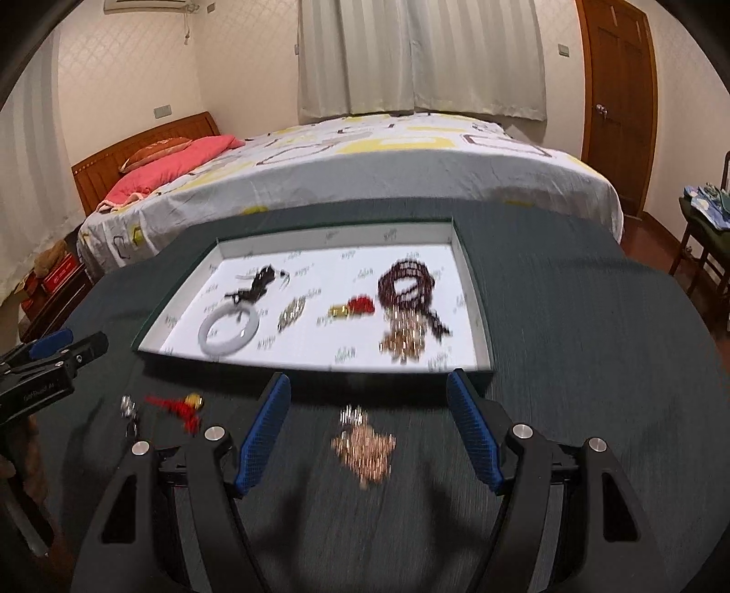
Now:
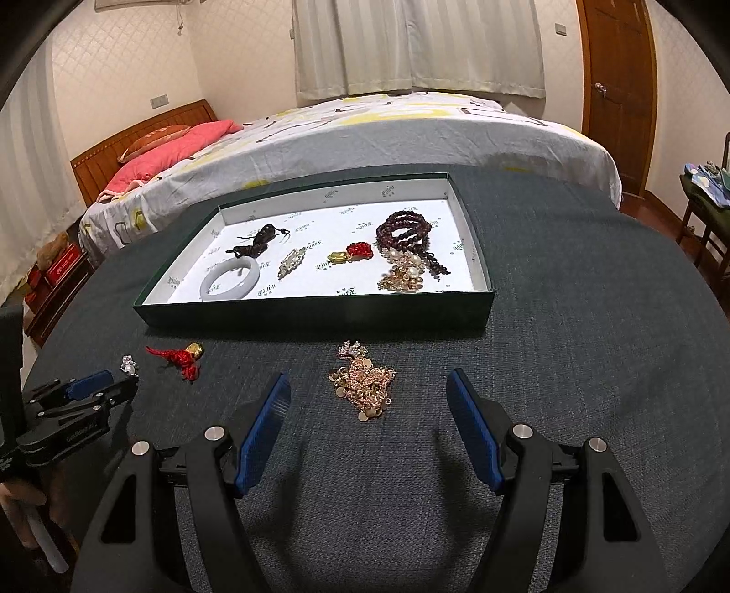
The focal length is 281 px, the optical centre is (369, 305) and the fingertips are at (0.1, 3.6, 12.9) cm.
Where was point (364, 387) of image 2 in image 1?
[365, 456]
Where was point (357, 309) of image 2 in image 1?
[359, 381]
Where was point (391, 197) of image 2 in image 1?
[394, 240]
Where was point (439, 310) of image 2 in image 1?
[440, 384]
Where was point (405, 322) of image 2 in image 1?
[406, 389]
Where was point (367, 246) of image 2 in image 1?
[369, 300]
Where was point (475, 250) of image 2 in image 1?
[478, 313]
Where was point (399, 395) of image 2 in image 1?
[399, 464]
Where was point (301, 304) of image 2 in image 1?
[302, 371]
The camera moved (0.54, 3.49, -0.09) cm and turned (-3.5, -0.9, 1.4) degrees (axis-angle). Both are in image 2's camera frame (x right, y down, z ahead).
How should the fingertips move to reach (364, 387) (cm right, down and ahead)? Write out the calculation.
Match in image 1: (365, 456)
Lens distortion: too large to triangulate
Estimated depth ≈ 16.4 cm
Right of the camera = (x - centre x) × depth / focal length = (364 - 369) × 16.4 / 281 = -0.3 cm
Down from the camera = (y - centre y) × depth / focal length = (387 - 305) × 16.4 / 281 = 4.8 cm
Offset = (right, down, depth) - fingertips = (-0.3, 4.8, 16.4) - (0.1, 3.6, 12.9) = (-0.4, 1.2, 3.5) cm
Between the fingers? no
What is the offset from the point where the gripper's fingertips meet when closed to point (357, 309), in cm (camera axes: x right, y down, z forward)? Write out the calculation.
Match in image 1: (359, 381)
Lens distortion: small
With the camera's turn undone = (359, 381) rotated by (3.5, 0.9, -1.4) degrees = (365, 363)
Shift in y = 363 - 309 = 54 px
Pixels from centre = 363 - 305 = 58 px
Depth = (focal length × move down - pixels from centre × move ahead) / shift = (281 × 3.49 - 58 × (-0.09)) / 54 = (980.69 - (-5.22)) / 54 = 985.91 / 54 = 18.3 cm
Right of the camera = (x - centre x) × depth / focal length = (357 - 369) × 18.3 / 281 = -0.8 cm
Down from the camera = (y - centre y) × depth / focal length = (309 - 305) × 18.3 / 281 = 0.3 cm
Offset = (right, down, depth) - fingertips = (-0.8, 0.3, 18.3) - (0.1, 3.6, 12.9) = (-0.9, -3.3, 5.4) cm
Between the fingers? no
